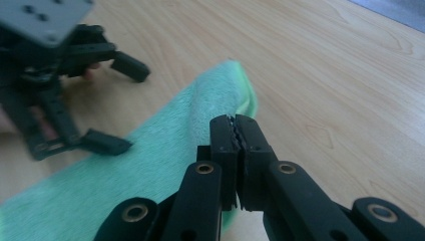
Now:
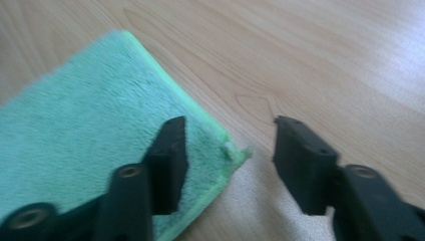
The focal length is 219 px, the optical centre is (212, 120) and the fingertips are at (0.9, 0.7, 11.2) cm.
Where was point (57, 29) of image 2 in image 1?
[185, 66]
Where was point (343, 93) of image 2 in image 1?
[382, 134]
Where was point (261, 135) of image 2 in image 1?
[323, 153]
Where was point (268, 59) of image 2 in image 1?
[328, 104]
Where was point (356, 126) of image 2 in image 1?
[389, 157]
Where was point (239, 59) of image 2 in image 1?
[308, 102]
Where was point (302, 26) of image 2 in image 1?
[354, 84]
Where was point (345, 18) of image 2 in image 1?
[387, 82]
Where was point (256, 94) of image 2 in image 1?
[319, 126]
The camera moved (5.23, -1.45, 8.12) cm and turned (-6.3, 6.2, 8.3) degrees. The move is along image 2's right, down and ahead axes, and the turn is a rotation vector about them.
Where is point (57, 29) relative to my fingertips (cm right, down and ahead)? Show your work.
Same point in image 1: (185, 66)
Lens distortion: small
Without the rotation = (185, 66) rotated by (6.3, -6.2, -8.3) degrees = (149, 45)
Parallax in x = 149 − 57 = 92 px
Pixels from centre = 149 − 212 = -63 px
Depth = (focal length × move right − pixels from centre × move ahead) ÷ parallax = (219 × 5.23 − (-63) × 8.12) ÷ 92 = (1145.37 − (-511.56)) ÷ 92 = 1656.93 ÷ 92 = 18.0 cm
Right of the camera ≈ -12.9 cm
Down from the camera ≈ -7.5 cm
Offset = (right, down, depth) − fingertips = (-12.9, -7.5, 18.0) − (0.9, 0.7, 11.2) = (-13.8, -8.2, 6.8) cm
Is that point where the fingertips would close? no
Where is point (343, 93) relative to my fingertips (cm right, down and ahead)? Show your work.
Same point in image 1: (382, 134)
Lens distortion: small
Without the rotation = (382, 134) rotated by (6.3, -6.2, -8.3) degrees = (346, 88)
Parallax in y = 88 − 93 = -5 px, too small to triangulate
Estimated depth ≈ 14.0 cm
Right of the camera = (x − centre x) × depth ÷ focal length = (343 − 212) × 14.0 ÷ 219 = 8.4 cm
Down from the camera = (y − centre y) × depth ÷ focal length = (93 − 120) × 14.0 ÷ 219 = -1.7 cm
Offset = (right, down, depth) − fingertips = (8.4, -1.7, 14.0) − (0.9, 0.7, 11.2) = (7.5, -2.4, 2.8) cm
Is that point where the fingertips would close? no
